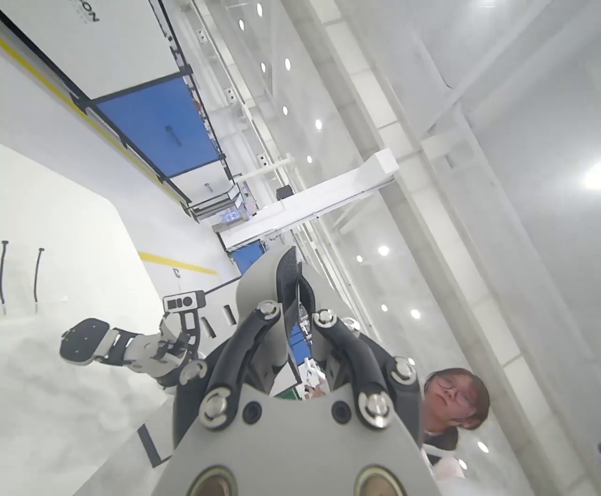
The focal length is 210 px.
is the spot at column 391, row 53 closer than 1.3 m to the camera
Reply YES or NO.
NO

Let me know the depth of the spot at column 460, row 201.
approximately 2.64 m

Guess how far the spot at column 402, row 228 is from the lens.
approximately 3.29 m

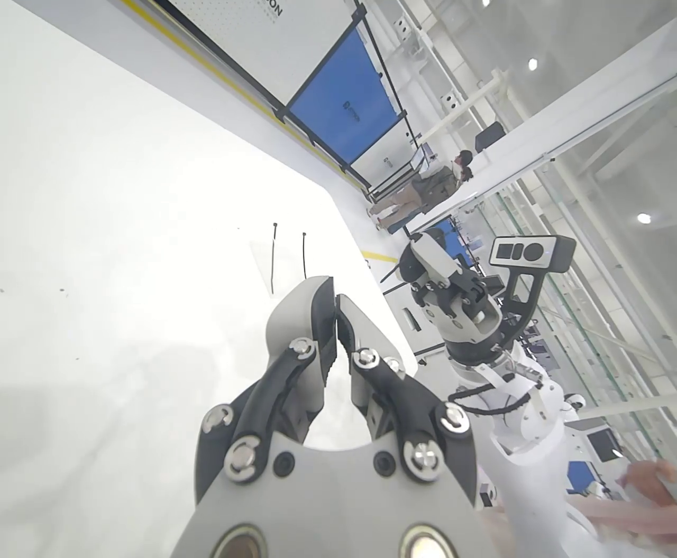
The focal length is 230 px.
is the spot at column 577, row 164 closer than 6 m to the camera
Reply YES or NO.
YES

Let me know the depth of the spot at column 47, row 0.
approximately 0.97 m

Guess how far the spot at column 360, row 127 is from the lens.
approximately 2.59 m

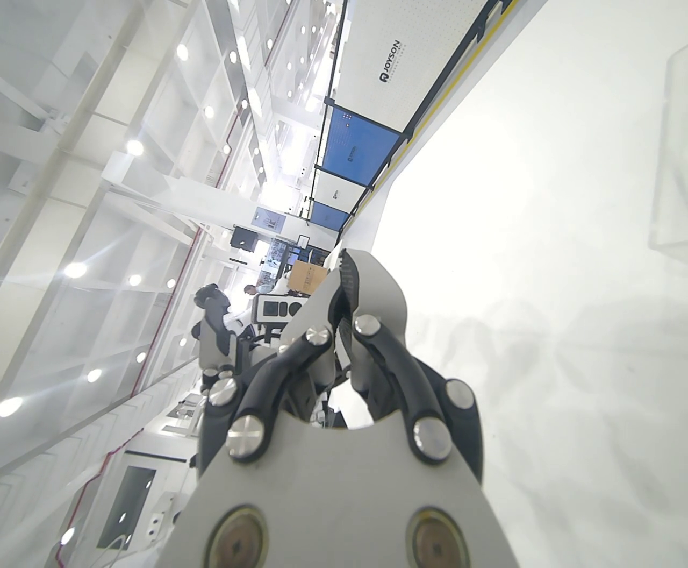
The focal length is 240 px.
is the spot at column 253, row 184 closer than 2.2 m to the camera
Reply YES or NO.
NO

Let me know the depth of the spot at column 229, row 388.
approximately 0.07 m

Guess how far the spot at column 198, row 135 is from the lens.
approximately 3.88 m

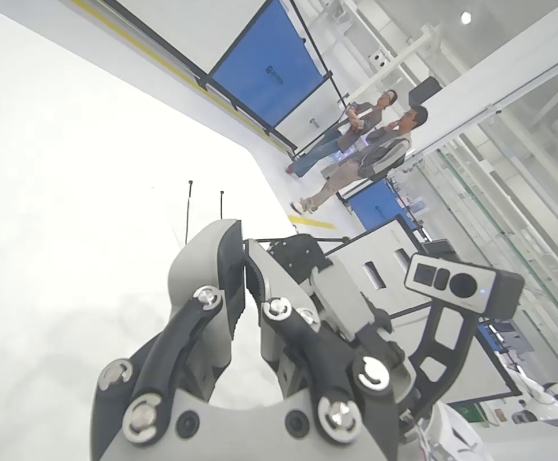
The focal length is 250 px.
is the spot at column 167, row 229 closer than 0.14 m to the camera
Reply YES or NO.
NO

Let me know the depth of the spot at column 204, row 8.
approximately 1.71 m

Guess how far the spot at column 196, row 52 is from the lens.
approximately 1.93 m

